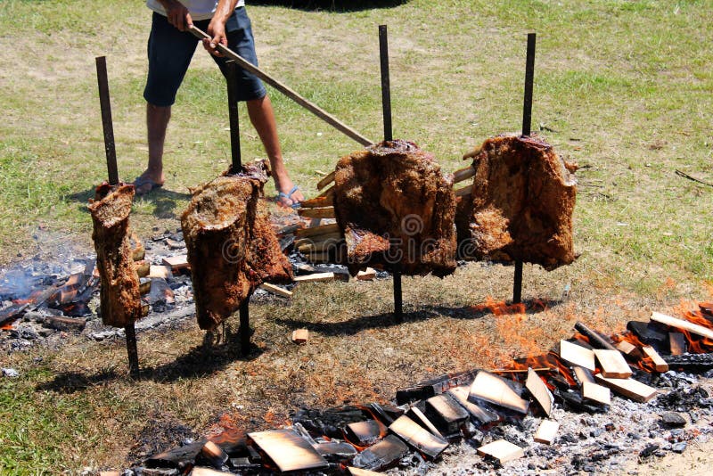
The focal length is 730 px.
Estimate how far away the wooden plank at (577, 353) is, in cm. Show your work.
Edge pixels: (559, 349), (595, 363)
Physical span: about 23.2 cm
Apparent span = sqrt((595 - 559)^2 + (363 - 349)^2) = 39 px
Depth = focal length * physical span / apparent span = 730 * 23.2 / 39 = 434.3 cm
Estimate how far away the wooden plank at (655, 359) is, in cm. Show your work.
Edge pixels: (643, 345), (666, 372)
Physical span: about 20.7 cm
Apparent span = sqrt((666 - 643)^2 + (372 - 345)^2) = 35 px
Depth = focal length * physical span / apparent span = 730 * 20.7 / 35 = 431.7 cm
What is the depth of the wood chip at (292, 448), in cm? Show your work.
Edge pixels: (247, 434), (327, 465)
Physical span: about 41.2 cm
Apparent span = sqrt((327 - 247)^2 + (465 - 434)^2) = 86 px
Depth = focal length * physical span / apparent span = 730 * 41.2 / 86 = 349.7 cm
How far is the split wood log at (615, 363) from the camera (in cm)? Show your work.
Edge pixels: (593, 350), (631, 376)
Physical span: about 26.7 cm
Apparent span = sqrt((631 - 593)^2 + (376 - 350)^2) = 46 px
Depth = focal length * physical span / apparent span = 730 * 26.7 / 46 = 423.7 cm
